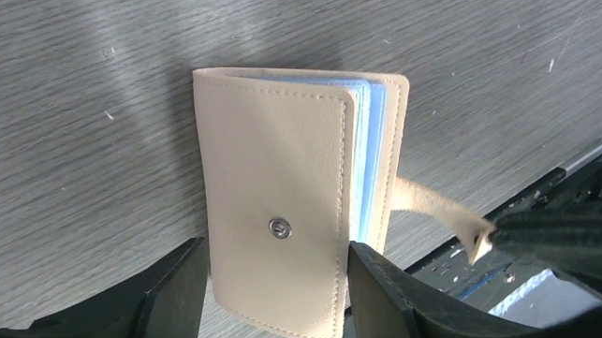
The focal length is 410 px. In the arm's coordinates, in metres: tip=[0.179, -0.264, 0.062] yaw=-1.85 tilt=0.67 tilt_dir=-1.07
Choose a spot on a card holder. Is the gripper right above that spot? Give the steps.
Card holder: pixel (278, 116)
Going straight down, the gripper lands at: (267, 241)
Gap right in the picture ≈ 0.003 m
Gap up in the picture ≈ 0.048 m
Picture right, in the arm's axes = (cos(yaw), sin(yaw)) = (cos(-1.85), sin(-1.85)) = (-0.276, -0.961)
Picture up, in the arm's axes = (-sin(yaw), cos(yaw)) = (0.961, -0.276)
Move = gap right * picture right + gap up * picture up = 0.003 * (-0.276, -0.961) + 0.048 * (0.961, -0.276) = (0.045, -0.016) m
New position = tip + move = (0.179, -0.264) + (0.045, -0.016) = (0.224, -0.280) m
Length of the move = sqrt(0.045^2 + (-0.016)^2) = 0.048 m
Lined up (within 0.02 m)? 0.048 >= 0.02, so no
